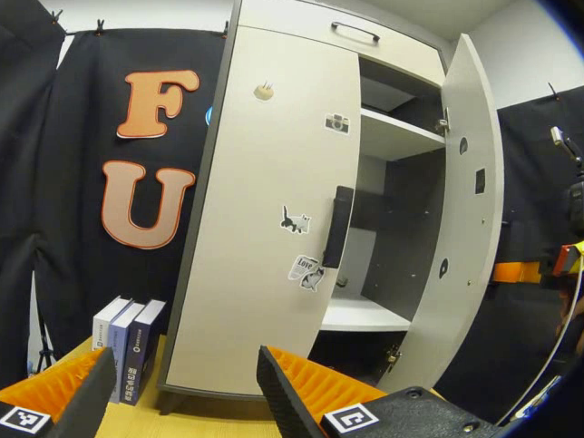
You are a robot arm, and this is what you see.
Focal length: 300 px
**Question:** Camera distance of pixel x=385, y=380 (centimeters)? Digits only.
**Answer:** 59.6

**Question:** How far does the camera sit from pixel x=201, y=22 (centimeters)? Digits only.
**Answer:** 92.6

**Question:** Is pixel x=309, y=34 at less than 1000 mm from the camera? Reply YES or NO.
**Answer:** YES.

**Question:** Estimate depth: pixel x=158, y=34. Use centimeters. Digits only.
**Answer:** 86.6

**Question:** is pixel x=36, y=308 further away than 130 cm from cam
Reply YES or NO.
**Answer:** NO.

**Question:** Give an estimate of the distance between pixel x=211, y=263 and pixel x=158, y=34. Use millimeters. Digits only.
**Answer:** 1090

